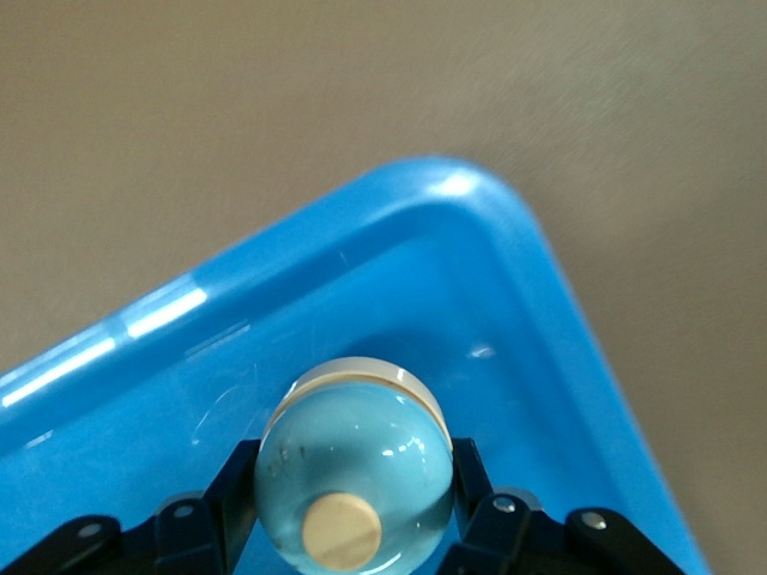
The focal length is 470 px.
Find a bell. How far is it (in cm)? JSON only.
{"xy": [354, 473], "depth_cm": 11.9}
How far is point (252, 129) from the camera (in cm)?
16.8
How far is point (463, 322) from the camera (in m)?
0.17
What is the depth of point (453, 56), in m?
0.16
